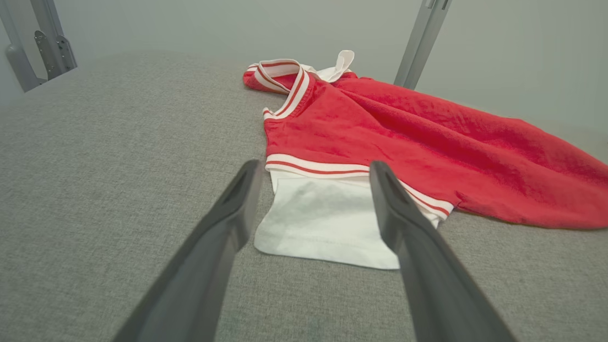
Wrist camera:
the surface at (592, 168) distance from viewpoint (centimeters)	25.5
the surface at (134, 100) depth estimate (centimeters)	29.3
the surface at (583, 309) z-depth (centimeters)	18.5
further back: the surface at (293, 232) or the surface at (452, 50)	surface at (452, 50)
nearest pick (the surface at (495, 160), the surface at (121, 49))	surface at (495, 160)
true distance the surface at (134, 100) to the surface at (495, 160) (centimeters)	38.6
